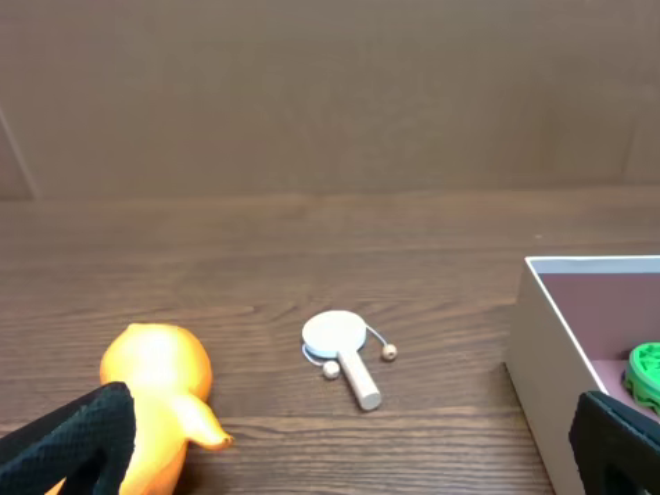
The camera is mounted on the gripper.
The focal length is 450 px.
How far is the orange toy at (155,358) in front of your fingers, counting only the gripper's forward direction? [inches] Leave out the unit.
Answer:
5.4
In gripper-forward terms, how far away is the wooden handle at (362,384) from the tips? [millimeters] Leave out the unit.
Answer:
158
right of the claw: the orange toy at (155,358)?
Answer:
no
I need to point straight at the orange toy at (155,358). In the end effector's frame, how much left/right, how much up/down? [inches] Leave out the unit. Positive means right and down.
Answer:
[-4.7, 4.0]
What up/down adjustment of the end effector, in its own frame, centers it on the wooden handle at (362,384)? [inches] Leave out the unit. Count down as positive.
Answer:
5.6
